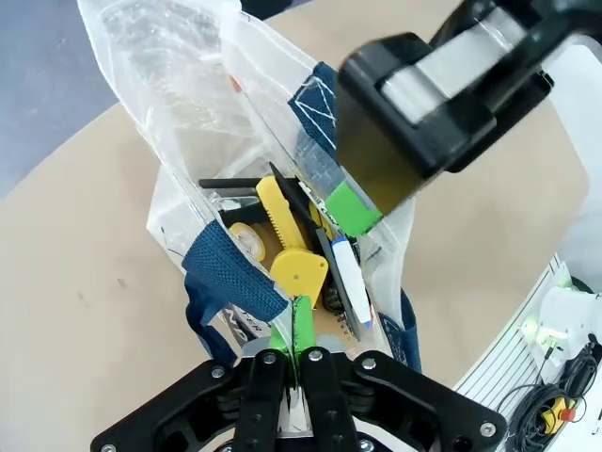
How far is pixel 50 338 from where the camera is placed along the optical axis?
1.070ft

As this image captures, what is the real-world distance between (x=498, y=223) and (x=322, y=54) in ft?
1.221

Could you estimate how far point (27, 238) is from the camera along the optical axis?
12.97 inches

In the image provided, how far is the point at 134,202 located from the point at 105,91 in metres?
1.178

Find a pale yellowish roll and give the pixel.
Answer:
(246,243)

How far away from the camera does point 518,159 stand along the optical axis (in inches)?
19.90

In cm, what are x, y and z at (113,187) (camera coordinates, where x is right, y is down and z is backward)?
(-22.1, -5.0, -36.2)

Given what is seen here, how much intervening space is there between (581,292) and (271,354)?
2.832ft

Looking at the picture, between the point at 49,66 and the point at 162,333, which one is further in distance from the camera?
the point at 49,66

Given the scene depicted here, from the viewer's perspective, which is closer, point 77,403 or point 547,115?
point 77,403

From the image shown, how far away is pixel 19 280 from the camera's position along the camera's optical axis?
12.67 inches

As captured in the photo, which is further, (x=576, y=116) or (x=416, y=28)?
(x=576, y=116)

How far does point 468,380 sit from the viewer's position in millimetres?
613

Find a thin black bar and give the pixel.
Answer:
(236,184)

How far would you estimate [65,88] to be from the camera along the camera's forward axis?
45.22 inches

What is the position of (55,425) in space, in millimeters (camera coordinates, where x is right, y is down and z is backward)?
(-323, 258, -313)

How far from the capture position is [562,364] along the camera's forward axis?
2.176 ft

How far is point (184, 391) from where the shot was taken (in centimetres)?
9.1

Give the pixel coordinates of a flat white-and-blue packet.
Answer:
(348, 277)

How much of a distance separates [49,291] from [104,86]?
4.016 feet
